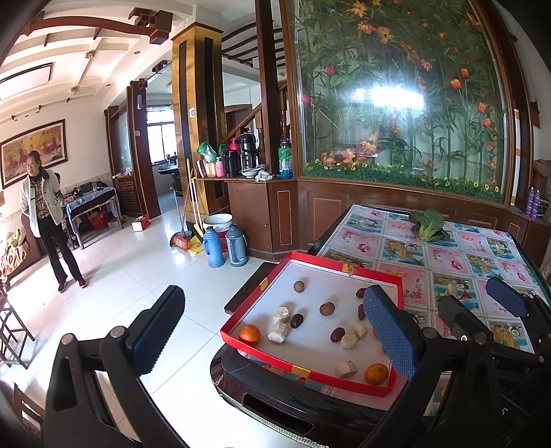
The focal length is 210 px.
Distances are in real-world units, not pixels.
> Kindly provide the distance between pixel (x=106, y=261) and pixel (x=159, y=154).
around 3.37 metres
> what is distance of pixel (x=276, y=237) to the camera
around 1.77 metres
> what depth is pixel (x=413, y=326) at
around 0.06 metres
> Give me the depth of pixel (x=106, y=261).
around 1.89 metres
> Tell which is farther away: pixel (x=211, y=353) or pixel (x=159, y=154).
pixel (x=159, y=154)
> Compute the depth of pixel (x=445, y=253) in camera coordinates.
around 0.46 metres
